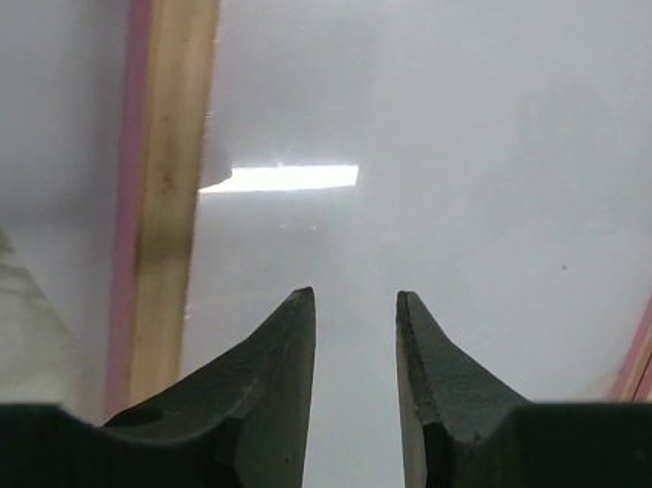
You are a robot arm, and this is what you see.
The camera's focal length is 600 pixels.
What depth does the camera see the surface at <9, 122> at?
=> 5.8 inches
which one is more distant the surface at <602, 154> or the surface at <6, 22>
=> the surface at <602, 154>
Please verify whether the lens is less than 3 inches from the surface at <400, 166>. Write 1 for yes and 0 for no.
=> 0
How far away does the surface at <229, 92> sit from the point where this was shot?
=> 6.7 inches
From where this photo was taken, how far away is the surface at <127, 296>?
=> 6.4 inches
